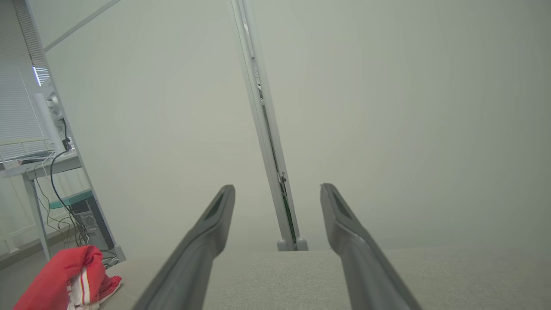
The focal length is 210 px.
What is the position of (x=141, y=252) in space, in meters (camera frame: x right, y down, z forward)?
(-0.665, 0.405, 1.041)

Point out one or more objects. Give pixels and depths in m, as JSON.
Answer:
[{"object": "garment", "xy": [69, 280], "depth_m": 0.403}]

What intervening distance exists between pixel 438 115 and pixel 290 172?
43.4 cm

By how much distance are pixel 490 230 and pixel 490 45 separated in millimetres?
483

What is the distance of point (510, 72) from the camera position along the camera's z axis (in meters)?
0.471

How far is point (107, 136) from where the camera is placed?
0.901m

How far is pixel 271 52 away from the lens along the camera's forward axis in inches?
24.72

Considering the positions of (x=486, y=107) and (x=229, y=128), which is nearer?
(x=486, y=107)

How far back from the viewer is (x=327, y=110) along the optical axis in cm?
62.4

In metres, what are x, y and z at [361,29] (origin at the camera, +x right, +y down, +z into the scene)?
(0.223, -0.369, 0.545)

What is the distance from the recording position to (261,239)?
809 mm

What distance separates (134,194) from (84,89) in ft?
1.602

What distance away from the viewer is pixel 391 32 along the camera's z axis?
0.527 m

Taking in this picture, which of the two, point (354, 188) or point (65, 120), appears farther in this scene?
point (65, 120)

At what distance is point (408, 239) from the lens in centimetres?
65.0

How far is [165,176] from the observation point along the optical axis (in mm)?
864

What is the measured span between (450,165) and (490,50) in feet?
0.941

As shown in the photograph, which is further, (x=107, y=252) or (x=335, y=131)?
(x=107, y=252)
